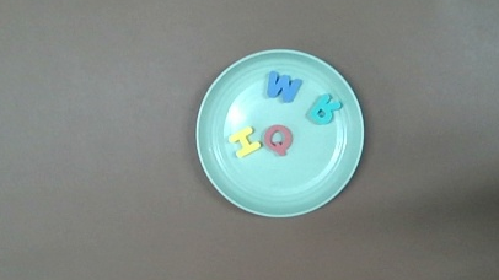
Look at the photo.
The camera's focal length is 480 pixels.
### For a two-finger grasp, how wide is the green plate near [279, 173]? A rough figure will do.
Approx. 20 centimetres

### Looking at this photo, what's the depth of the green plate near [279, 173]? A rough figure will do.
Approx. 59 centimetres

